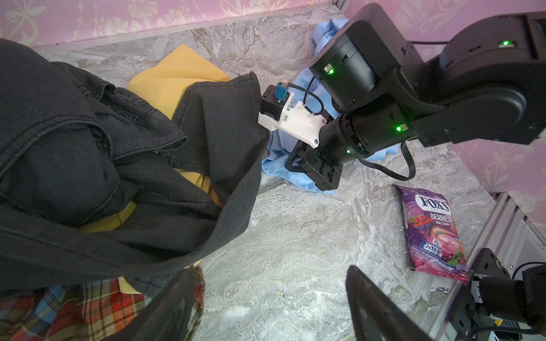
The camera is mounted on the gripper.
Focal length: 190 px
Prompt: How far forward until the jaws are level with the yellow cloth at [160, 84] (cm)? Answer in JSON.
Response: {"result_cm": 24.7}

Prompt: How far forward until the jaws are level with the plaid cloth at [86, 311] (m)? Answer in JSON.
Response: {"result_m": 0.042}

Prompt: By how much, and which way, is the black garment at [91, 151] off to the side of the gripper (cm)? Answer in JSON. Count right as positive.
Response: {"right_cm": -16.5}

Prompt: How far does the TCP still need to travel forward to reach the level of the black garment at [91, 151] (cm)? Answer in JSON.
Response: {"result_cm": 10.6}

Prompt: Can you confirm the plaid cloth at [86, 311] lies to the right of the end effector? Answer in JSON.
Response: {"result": false}

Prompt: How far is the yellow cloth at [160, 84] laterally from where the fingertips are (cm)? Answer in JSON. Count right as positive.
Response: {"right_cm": -16.1}

